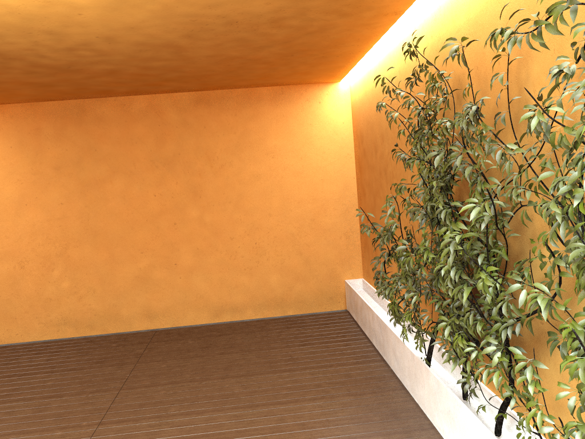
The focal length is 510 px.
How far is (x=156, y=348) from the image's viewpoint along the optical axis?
228 inches

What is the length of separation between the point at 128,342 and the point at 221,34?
388 cm

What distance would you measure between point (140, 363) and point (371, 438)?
9.26 ft

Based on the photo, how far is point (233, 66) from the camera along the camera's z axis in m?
5.16

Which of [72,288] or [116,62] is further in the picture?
[72,288]

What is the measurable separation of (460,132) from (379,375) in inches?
107

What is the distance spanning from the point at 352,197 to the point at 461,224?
4.25 metres

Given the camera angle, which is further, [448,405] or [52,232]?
[52,232]

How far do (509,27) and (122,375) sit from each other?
181 inches

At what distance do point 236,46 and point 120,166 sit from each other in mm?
2767

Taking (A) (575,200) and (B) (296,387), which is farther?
(B) (296,387)

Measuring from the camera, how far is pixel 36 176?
6.35 m

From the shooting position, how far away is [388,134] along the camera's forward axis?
5002mm

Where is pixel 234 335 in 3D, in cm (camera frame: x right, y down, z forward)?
(-69, 138, 602)

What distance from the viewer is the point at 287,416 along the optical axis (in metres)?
3.88

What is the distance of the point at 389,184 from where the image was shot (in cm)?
510

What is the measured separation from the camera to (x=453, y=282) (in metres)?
2.77

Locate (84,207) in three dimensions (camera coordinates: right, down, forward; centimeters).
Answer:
(-264, -16, 642)

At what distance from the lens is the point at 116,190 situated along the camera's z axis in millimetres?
6442

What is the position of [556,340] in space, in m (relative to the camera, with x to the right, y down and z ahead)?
(1.14, 0.53, 2.19)

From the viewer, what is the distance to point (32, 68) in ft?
15.1

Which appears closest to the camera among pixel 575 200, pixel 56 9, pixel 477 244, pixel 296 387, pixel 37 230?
pixel 575 200

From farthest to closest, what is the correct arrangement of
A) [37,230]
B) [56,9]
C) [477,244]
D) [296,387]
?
[37,230] → [296,387] → [56,9] → [477,244]
